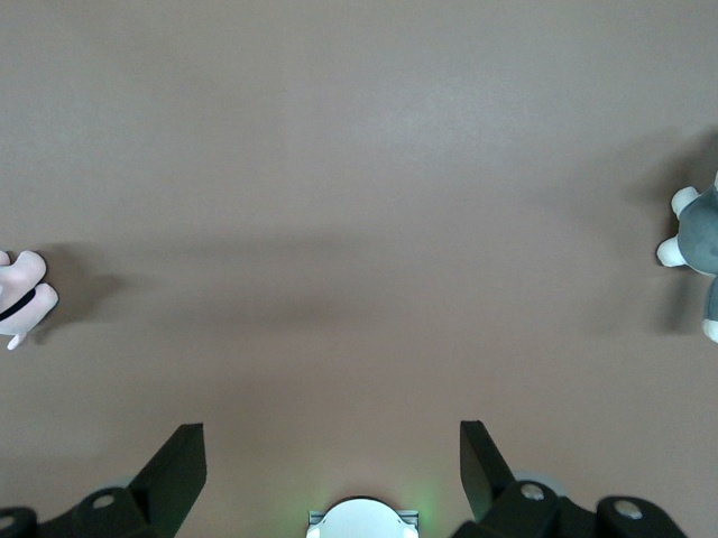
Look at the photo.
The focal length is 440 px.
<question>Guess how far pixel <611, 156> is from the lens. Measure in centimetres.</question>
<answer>Approximately 58.7 cm.</answer>
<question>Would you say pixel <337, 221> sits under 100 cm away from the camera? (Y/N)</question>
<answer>Y</answer>
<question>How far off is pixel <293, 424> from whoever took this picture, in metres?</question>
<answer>0.692 m, roughly.</answer>
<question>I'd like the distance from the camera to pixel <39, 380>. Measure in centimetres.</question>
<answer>Looks like 68.3 cm.</answer>
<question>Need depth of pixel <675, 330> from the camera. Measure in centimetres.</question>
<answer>About 64.2 cm.</answer>
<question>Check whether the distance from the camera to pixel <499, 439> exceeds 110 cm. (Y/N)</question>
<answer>N</answer>
